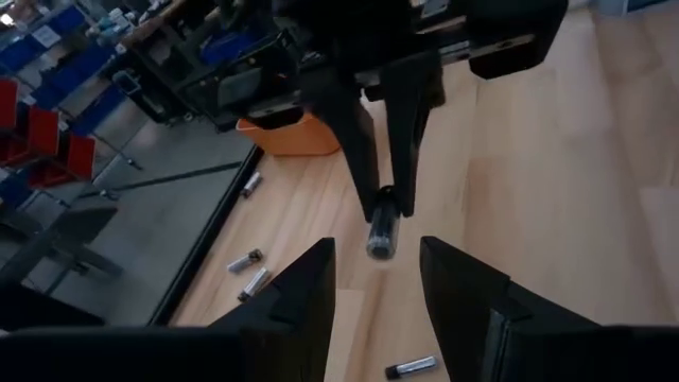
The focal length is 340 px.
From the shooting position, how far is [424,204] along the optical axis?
383mm

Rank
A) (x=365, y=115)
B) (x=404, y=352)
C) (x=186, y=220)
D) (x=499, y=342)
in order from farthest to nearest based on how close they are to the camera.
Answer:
(x=186, y=220) > (x=404, y=352) > (x=365, y=115) > (x=499, y=342)

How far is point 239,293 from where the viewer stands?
0.44 m

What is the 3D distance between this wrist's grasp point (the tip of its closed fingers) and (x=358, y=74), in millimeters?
119

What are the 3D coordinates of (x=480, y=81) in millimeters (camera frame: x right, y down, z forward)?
(192, -157, 475)

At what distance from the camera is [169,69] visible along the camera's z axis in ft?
11.21

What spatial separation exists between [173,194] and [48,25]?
9.069ft

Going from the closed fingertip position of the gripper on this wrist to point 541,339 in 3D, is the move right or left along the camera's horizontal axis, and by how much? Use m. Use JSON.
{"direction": "right", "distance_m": 0.019}

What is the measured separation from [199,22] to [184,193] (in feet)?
5.66

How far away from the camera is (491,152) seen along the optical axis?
38.5cm

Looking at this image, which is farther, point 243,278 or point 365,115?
point 243,278

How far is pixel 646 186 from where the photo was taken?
0.918 ft

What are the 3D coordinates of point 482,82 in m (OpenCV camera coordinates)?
(0.193, -0.154, 0.470)

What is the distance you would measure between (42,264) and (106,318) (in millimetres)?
808

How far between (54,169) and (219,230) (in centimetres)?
356.2

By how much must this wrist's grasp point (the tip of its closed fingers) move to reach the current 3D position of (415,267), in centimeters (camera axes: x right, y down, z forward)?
(6.2, 5.4, 22.9)

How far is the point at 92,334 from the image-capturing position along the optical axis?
35mm

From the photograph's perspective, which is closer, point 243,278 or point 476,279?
point 476,279

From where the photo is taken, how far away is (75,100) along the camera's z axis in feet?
12.35

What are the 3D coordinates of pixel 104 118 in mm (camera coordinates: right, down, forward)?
(-2713, -867, 3886)

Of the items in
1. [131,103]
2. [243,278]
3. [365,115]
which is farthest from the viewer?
[131,103]

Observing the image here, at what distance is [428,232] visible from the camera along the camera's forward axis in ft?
1.17

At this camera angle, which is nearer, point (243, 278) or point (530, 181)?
point (530, 181)

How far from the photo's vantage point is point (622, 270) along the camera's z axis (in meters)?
0.25

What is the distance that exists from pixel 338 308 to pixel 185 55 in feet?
11.65

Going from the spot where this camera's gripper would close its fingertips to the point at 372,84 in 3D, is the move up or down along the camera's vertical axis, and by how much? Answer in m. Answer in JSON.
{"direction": "up", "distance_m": 0.082}

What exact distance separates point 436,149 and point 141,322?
2.08 metres
